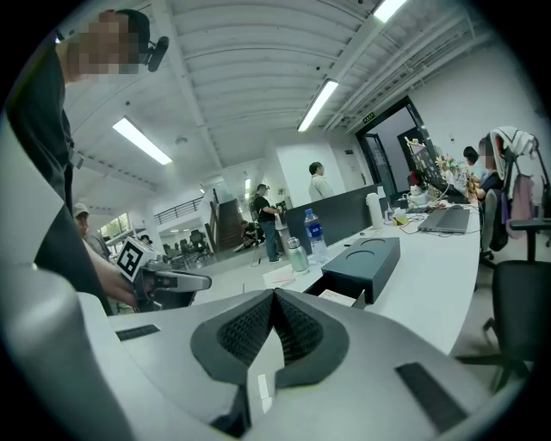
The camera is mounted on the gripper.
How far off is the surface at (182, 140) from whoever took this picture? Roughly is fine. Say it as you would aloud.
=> five feet
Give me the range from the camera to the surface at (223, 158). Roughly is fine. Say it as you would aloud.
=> ten feet
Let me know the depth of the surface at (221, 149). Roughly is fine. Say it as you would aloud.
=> nine feet
